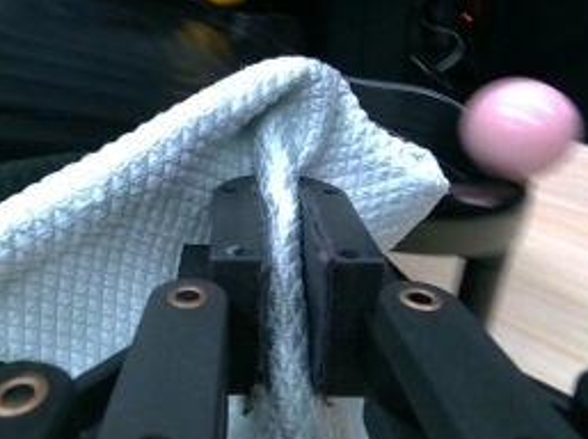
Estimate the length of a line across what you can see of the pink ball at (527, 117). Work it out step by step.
True size ≈ 3.8 cm
Edges: (479, 166), (555, 90)
Apparent size = sqrt((555 - 479)^2 + (166 - 90)^2) = 107 px
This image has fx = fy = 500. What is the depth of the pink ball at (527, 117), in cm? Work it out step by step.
Depth = focal length * true size / apparent size = 500 * 3.8 / 107 = 17.8 cm
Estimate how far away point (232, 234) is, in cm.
8.0
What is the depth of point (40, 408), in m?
0.052
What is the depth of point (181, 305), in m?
0.067
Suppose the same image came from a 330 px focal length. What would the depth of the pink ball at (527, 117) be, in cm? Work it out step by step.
Depth = focal length * true size / apparent size = 330 * 3.8 / 107 = 11.7 cm
